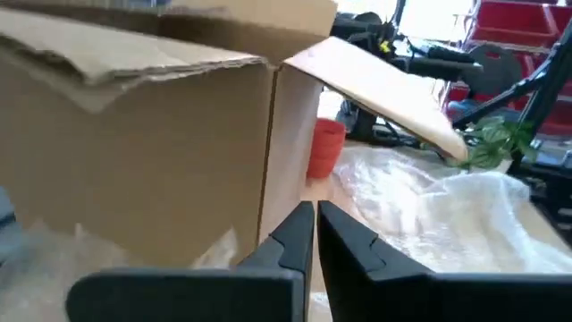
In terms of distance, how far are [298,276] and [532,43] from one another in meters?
2.914

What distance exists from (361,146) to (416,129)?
524mm

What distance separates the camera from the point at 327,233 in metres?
0.085

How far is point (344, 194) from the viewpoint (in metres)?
0.495

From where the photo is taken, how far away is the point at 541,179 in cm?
65.5

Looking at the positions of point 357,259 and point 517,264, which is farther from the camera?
point 517,264

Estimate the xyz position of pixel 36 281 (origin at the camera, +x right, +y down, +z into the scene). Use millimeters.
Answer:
(-257, 120, 292)

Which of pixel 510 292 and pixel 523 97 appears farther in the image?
pixel 523 97

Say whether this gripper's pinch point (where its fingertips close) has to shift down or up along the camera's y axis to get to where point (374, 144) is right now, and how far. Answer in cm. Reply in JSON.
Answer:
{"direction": "up", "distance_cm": 6.6}

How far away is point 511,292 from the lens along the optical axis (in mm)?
35

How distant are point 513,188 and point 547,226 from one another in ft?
0.317

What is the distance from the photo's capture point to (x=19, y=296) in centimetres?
28.1

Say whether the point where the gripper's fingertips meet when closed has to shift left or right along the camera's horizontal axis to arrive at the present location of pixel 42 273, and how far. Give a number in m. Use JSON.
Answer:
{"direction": "left", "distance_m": 0.266}

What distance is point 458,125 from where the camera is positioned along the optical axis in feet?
2.220

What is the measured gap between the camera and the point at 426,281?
38 millimetres

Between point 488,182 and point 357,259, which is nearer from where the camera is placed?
point 357,259

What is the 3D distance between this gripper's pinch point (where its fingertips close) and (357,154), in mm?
537

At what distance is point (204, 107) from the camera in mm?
183

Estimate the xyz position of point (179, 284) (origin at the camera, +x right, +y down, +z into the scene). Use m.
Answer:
(-0.013, 0.014, 0.034)

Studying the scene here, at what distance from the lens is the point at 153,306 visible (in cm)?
3.5

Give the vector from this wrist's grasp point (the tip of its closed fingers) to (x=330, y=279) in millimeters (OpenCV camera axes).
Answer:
(2, 14, -26)

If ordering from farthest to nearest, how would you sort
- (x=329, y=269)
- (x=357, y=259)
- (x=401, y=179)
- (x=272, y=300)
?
(x=401, y=179) > (x=329, y=269) > (x=357, y=259) > (x=272, y=300)

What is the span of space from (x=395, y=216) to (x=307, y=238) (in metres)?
0.427

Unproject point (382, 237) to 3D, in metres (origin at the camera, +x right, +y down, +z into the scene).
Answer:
(0.135, 0.106, 0.418)

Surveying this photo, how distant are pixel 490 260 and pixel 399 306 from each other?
1.510 feet

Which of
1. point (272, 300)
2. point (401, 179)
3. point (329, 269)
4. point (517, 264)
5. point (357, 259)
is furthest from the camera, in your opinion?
point (401, 179)
